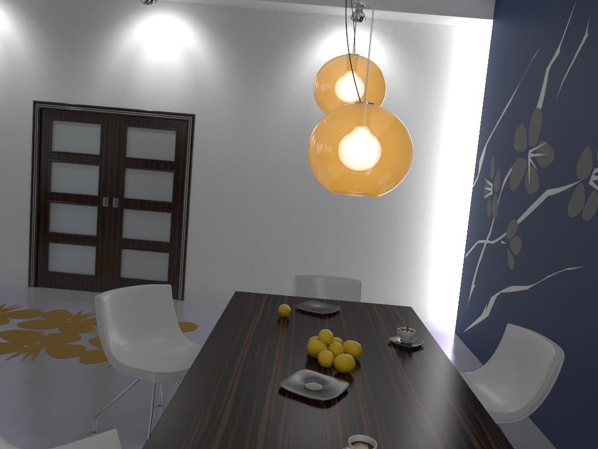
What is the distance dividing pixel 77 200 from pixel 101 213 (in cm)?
30

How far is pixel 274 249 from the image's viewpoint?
18.8 ft

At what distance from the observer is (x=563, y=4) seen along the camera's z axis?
365 centimetres

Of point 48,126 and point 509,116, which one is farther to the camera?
point 48,126

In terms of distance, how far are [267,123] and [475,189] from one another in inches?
89.5

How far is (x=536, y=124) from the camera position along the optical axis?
3.92 m

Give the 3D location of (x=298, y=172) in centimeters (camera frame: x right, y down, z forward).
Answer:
(0, -57, 563)

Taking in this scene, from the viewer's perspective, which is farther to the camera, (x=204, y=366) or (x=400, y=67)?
(x=400, y=67)

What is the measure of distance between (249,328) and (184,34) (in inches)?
157

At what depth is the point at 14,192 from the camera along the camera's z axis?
18.8 ft

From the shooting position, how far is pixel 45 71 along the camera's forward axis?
18.3 ft

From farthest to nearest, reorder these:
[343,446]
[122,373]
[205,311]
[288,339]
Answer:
1. [205,311]
2. [122,373]
3. [288,339]
4. [343,446]

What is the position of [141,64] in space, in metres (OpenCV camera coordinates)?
(-1.68, -1.71, 5.54)

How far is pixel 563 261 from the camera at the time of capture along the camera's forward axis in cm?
334

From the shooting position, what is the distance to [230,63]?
5.52m

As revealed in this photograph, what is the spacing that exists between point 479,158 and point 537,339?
2753 millimetres

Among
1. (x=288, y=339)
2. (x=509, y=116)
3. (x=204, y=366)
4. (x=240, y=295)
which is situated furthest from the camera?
(x=509, y=116)

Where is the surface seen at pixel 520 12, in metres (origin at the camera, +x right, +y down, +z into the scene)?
(1.90, -1.82, 4.44)

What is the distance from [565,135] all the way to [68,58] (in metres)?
4.87

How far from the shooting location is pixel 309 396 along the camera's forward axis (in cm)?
185

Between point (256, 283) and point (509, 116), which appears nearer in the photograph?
point (509, 116)

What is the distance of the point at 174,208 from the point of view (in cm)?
572

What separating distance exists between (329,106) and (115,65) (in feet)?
12.8
